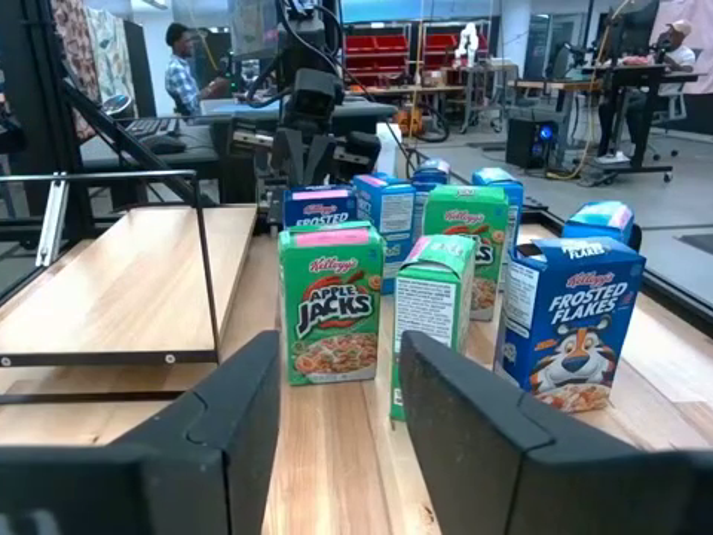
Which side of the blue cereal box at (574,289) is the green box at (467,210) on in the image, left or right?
left
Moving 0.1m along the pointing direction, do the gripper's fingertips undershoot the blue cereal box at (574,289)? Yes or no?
yes
